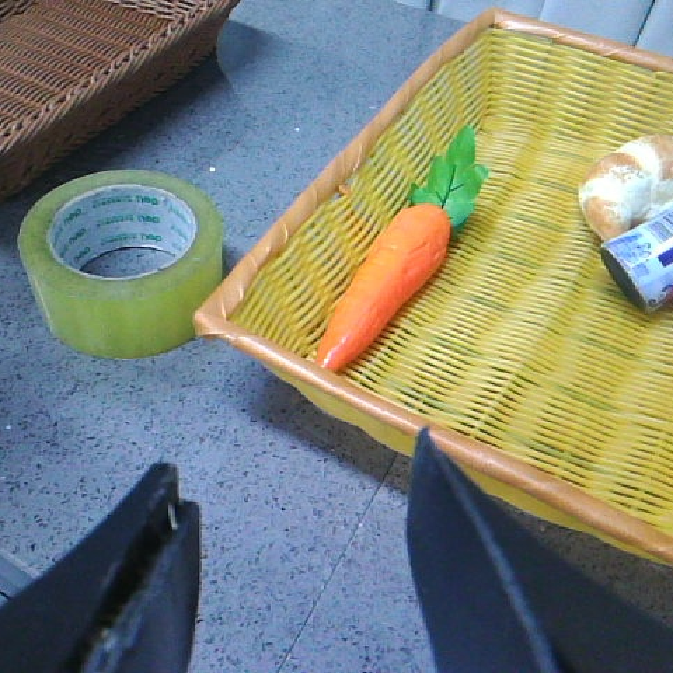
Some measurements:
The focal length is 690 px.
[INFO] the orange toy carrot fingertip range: 0.29 meters.
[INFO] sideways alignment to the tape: Left by 0.12 meters.
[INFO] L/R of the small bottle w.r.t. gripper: Right.
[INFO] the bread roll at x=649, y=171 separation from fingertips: 0.41 meters.
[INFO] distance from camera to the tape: 0.42 meters.
